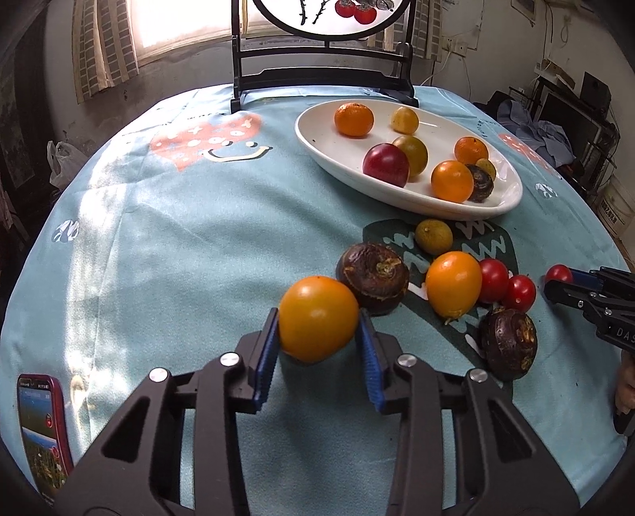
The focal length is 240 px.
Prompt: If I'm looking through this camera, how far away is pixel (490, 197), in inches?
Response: It's about 7.8 inches away.

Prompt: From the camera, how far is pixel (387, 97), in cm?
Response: Pixel (387, 97) sits about 43.6 centimeters away.

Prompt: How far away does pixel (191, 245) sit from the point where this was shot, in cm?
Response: Close to 15.7 centimeters.

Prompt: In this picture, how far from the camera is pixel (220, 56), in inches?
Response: That's 28.4 inches.

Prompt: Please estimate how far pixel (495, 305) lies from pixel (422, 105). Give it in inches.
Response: About 18.4 inches apart.

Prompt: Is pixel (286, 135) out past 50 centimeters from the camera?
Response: no

